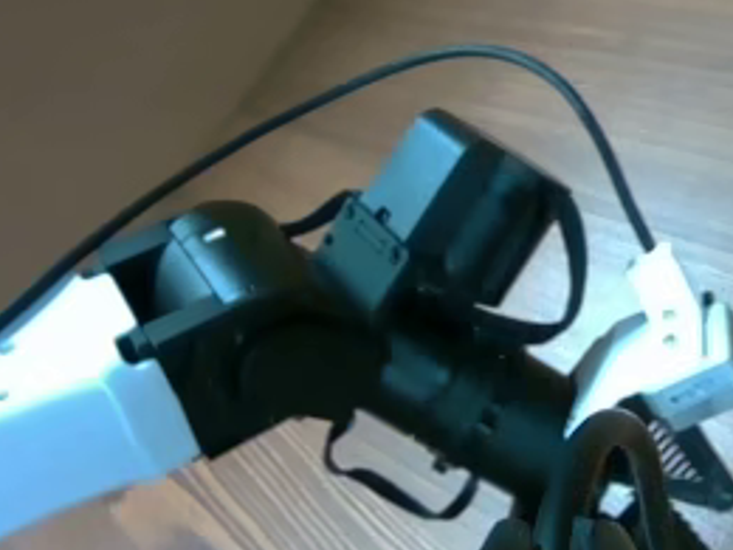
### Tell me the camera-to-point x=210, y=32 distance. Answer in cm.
97.3

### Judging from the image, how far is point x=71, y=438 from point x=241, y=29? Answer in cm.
74.7

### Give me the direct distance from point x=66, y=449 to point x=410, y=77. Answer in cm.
62.1

